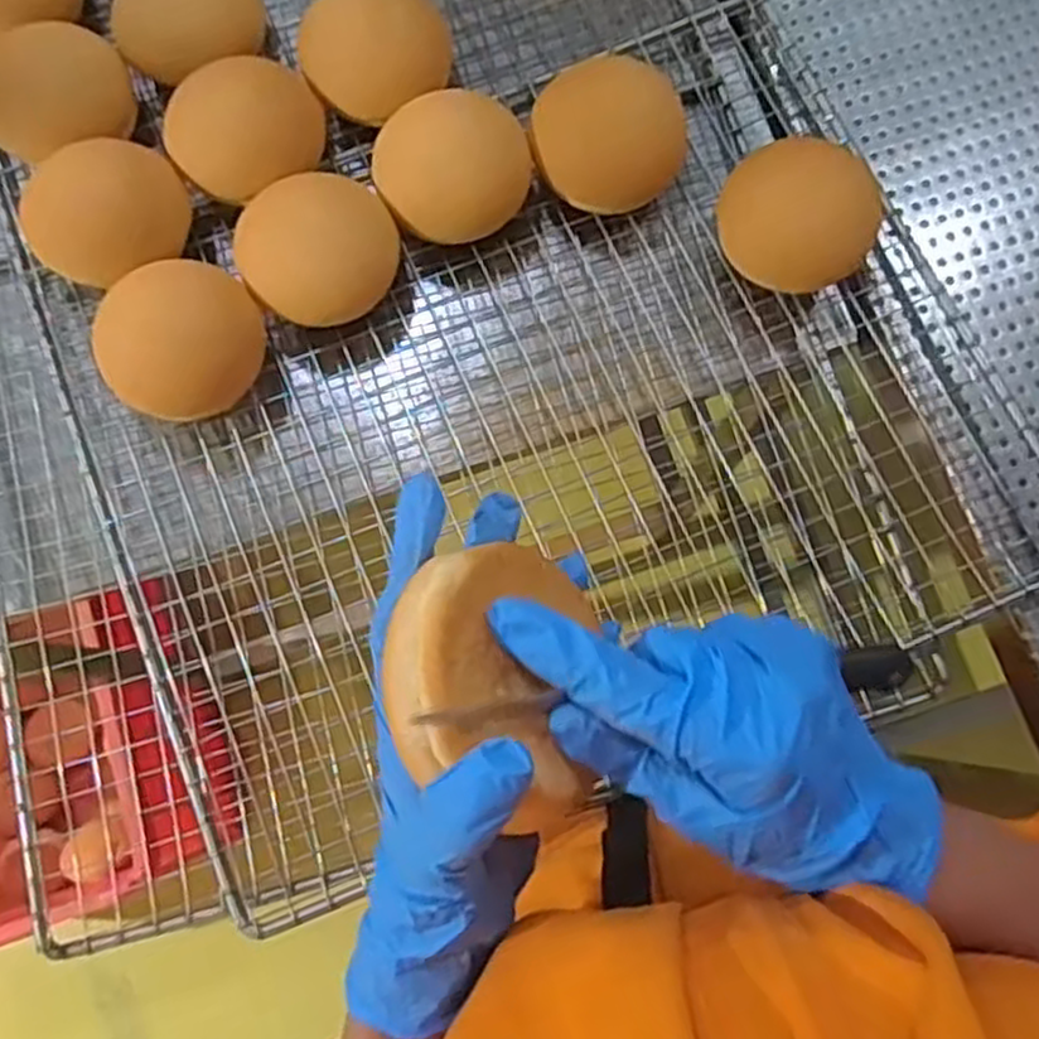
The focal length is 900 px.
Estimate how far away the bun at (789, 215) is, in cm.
57.1
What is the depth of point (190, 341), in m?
0.531
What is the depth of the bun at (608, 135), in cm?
59.1
